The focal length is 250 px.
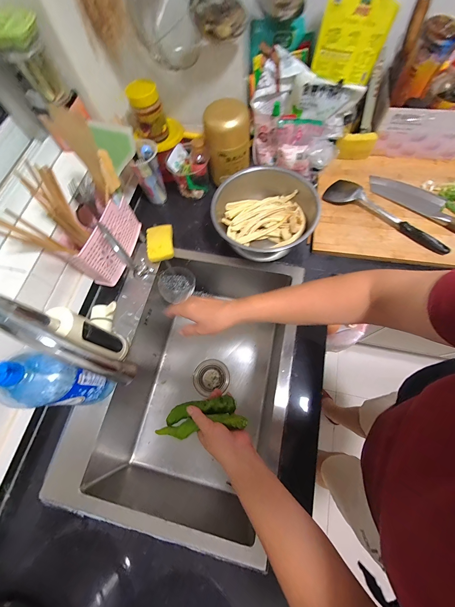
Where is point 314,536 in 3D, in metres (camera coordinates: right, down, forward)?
(0.111, 0.300, 0.316)

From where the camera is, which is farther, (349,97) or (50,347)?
(349,97)

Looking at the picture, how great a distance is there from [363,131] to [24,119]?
81.6 cm

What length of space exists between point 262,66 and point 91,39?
37.0 cm

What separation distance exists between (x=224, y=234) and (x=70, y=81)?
43.3 cm

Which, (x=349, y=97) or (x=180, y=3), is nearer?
(x=180, y=3)

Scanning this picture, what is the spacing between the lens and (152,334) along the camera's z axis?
0.772 meters

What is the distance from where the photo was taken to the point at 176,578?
45.8cm

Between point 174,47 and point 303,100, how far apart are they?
29.7 centimetres

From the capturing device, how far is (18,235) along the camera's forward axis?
428 mm

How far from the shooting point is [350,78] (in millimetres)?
552

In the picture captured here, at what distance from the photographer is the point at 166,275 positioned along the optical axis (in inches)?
26.81

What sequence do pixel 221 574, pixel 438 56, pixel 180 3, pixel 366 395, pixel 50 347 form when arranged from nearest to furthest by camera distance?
pixel 50 347 < pixel 180 3 < pixel 221 574 < pixel 438 56 < pixel 366 395

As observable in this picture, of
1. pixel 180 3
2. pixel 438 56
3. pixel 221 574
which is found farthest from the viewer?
pixel 438 56

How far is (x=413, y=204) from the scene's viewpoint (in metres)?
0.624

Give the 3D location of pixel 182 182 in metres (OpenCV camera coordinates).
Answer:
(-0.126, -0.342, 0.692)

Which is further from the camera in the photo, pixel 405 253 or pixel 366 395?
pixel 366 395

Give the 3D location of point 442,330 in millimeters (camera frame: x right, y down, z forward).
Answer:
(219, 27, 249)

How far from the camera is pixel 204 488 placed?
1.996ft

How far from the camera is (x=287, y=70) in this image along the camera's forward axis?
1.829 feet

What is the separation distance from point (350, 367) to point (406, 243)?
758mm

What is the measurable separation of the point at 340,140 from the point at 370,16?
0.690 feet

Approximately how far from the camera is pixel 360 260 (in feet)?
1.970
